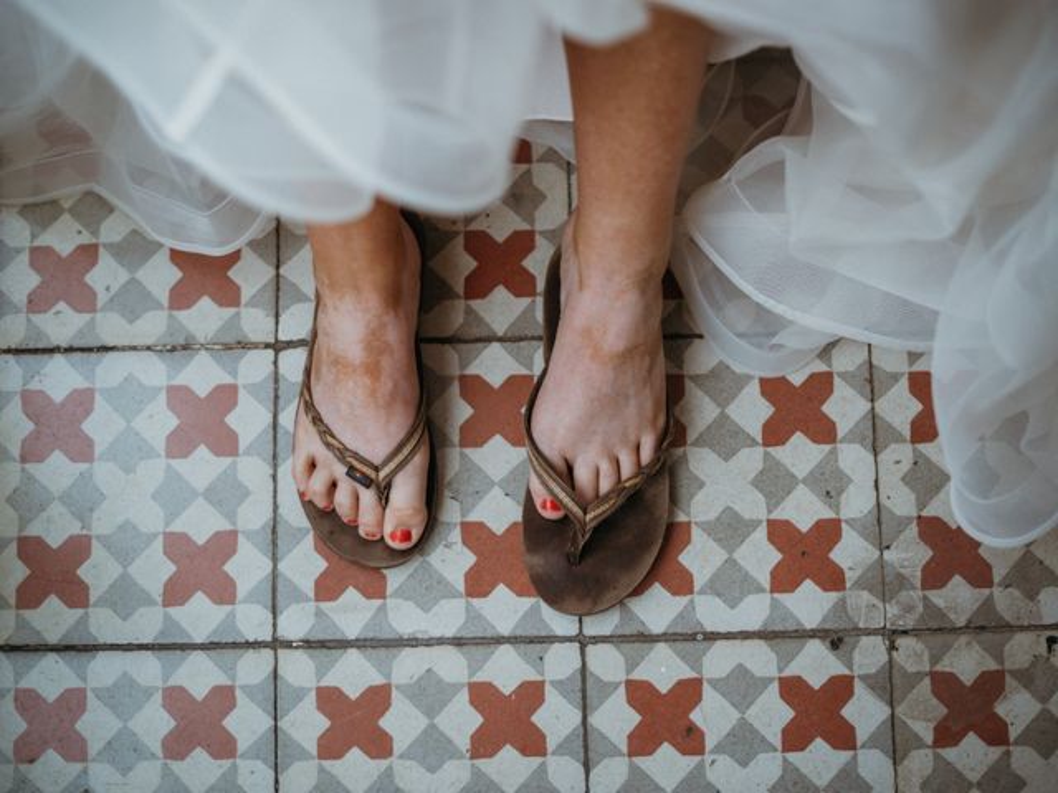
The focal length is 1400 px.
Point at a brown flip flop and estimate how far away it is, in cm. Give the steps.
Position in the image: (599, 527)
Opposite edges: (559, 250), (602, 610)
Size in pixels = √((602 − 559)² + (610 − 250)²) = 363 px
Real size ≈ 23.8 cm
Distance = focal length × real size / size in pixels = 1400 × 23.8 / 363 = 91.8 cm
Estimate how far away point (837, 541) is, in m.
0.952
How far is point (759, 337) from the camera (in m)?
0.945
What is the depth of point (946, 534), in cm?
95.3
